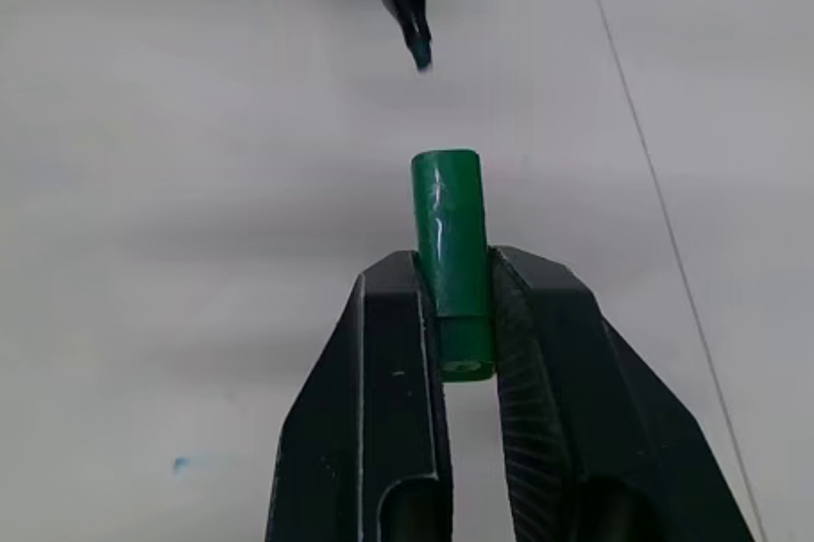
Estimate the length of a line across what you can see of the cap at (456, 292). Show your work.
True span ≈ 3.2 cm
Opposite edges: (444, 151), (464, 381)
Span in pixels = √((464 - 444)² + (381 - 151)²) = 231 px
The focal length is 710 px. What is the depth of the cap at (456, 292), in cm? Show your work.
Depth = focal length × true span / span in pixels = 710 × 3.2 / 231 = 9.8 cm
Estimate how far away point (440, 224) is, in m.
0.10
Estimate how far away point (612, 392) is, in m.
0.07
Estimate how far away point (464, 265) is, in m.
0.10
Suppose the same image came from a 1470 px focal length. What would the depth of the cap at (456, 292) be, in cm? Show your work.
Depth = focal length × true span / span in pixels = 1470 × 3.2 / 231 = 20.4 cm
